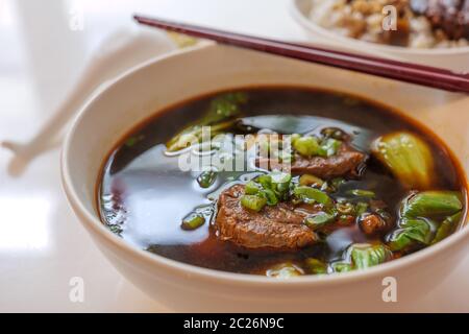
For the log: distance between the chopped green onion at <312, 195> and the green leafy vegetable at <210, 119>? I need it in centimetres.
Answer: 7.6 cm.
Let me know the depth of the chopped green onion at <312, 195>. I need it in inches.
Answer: 14.6 in.
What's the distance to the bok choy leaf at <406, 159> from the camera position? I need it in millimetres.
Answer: 391 mm.
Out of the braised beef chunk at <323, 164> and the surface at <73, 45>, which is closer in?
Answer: The braised beef chunk at <323, 164>.
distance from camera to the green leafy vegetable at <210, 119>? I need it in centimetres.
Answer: 42.3 cm.
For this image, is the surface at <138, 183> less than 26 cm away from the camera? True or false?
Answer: False.
